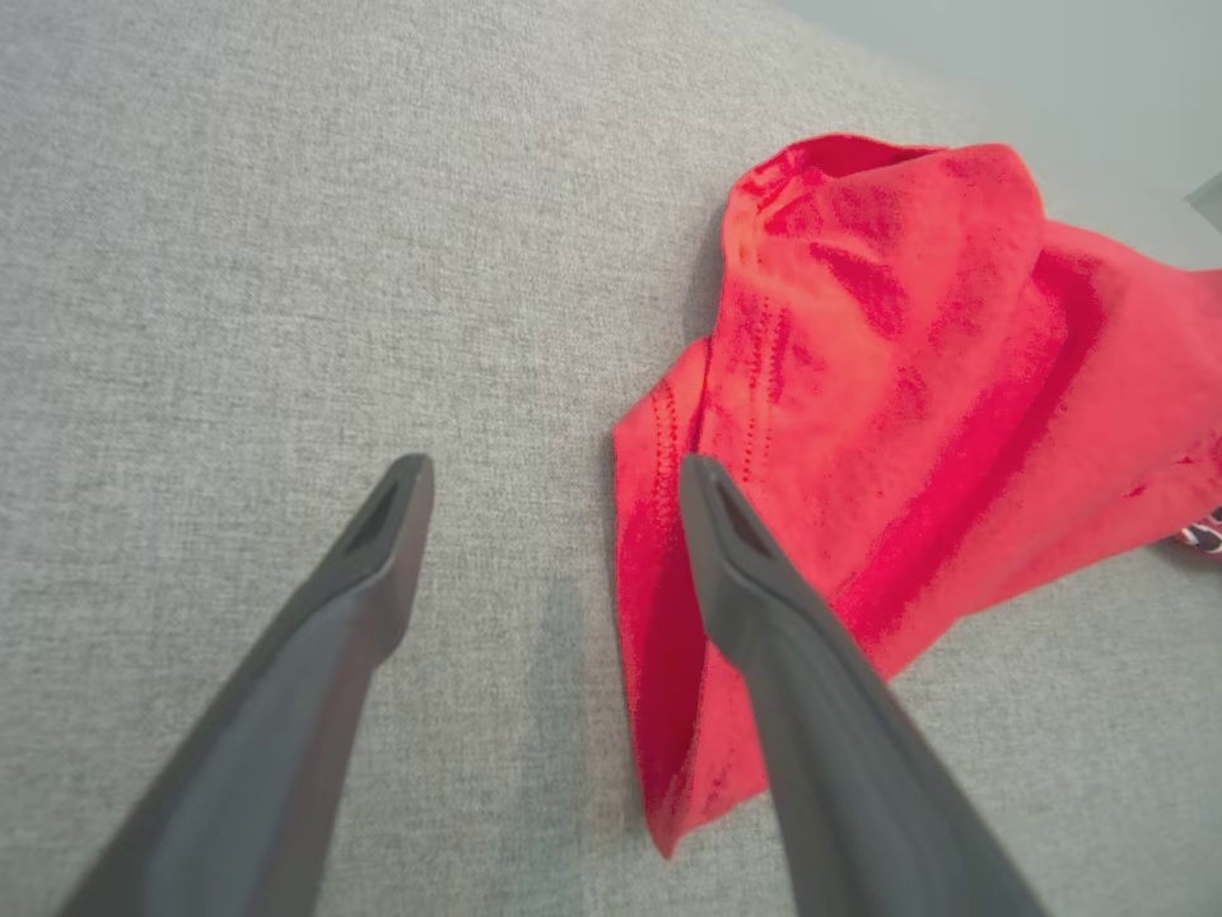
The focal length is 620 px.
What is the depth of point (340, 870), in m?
0.112
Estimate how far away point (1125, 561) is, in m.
0.218
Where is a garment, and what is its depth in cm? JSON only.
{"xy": [908, 395], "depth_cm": 16.9}
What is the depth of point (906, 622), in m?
0.155
